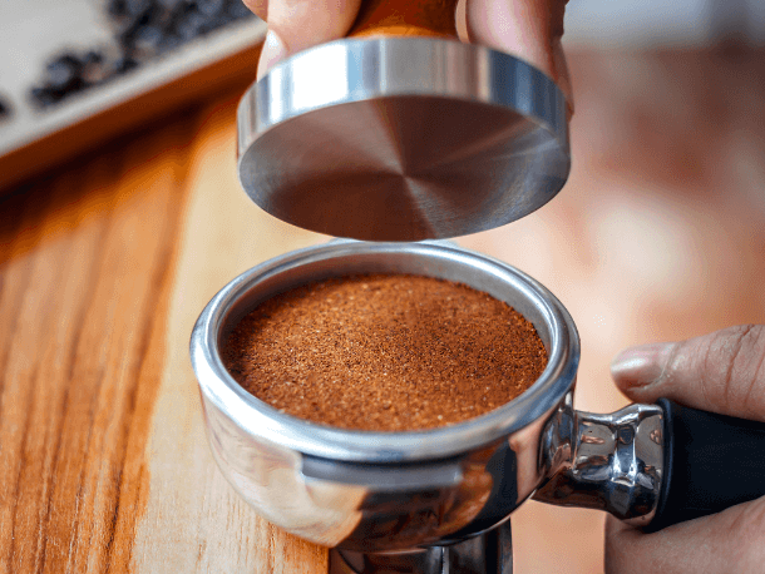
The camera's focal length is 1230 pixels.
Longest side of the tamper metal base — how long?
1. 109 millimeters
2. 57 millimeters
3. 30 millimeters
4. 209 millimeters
2
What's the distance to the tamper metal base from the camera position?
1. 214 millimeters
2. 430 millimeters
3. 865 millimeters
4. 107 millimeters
1
